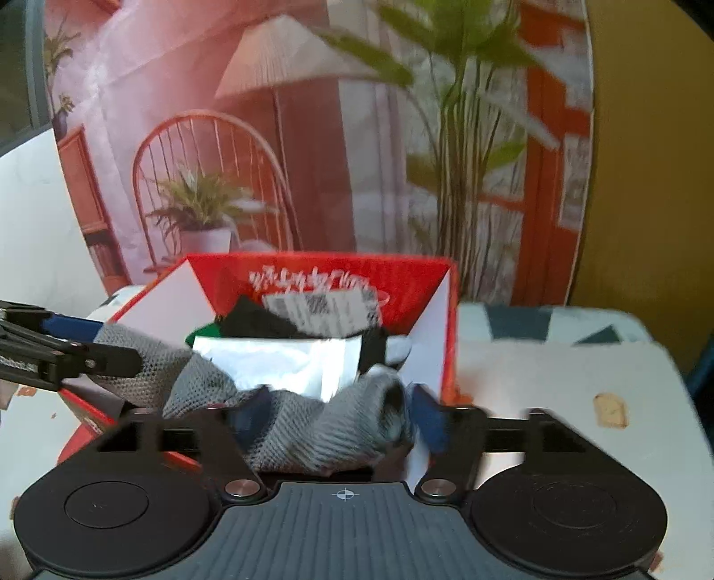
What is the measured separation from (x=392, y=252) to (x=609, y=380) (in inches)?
16.24

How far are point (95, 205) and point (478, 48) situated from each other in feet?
3.158

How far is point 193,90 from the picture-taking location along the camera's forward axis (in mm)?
480

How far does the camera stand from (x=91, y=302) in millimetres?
1018

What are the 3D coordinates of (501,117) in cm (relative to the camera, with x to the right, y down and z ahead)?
(23.6, -28.5, 38.7)

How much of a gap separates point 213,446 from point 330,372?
19.5 cm

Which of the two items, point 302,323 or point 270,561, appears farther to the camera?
point 302,323

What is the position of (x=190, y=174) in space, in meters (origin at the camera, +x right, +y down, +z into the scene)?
(-0.306, -0.280, 0.591)

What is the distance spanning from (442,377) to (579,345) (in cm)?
29.9

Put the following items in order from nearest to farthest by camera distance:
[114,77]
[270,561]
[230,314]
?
1. [270,561]
2. [230,314]
3. [114,77]

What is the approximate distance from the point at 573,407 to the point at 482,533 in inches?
12.88

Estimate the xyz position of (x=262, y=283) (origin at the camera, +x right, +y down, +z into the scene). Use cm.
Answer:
(-8.6, -3.0, 36.1)

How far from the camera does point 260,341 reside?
28.5cm

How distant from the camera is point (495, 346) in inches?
14.71

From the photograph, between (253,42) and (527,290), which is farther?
(527,290)

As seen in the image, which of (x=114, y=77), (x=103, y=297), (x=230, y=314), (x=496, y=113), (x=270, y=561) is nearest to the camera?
(x=270, y=561)

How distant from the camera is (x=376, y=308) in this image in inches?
13.02

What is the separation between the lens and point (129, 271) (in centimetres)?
82.2

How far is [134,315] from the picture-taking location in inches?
11.88

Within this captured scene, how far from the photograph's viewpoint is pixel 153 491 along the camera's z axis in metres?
0.049

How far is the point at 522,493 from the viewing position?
1.95 inches

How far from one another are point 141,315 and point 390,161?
0.418m

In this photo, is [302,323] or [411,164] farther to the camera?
[411,164]
